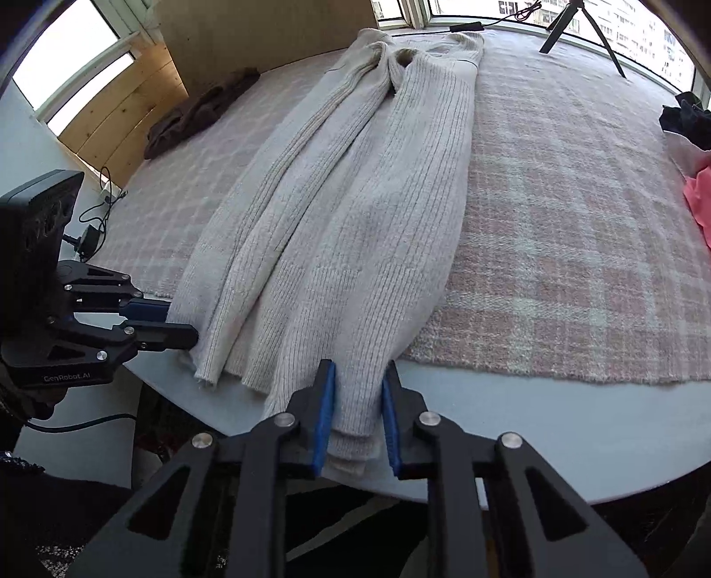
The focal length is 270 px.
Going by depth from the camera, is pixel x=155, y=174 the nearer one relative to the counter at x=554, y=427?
No.
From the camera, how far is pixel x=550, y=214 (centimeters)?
11.6
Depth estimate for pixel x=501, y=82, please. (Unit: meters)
0.187
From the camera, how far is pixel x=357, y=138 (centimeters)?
18.2
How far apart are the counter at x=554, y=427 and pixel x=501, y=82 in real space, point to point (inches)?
11.8
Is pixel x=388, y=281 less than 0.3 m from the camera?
Yes.
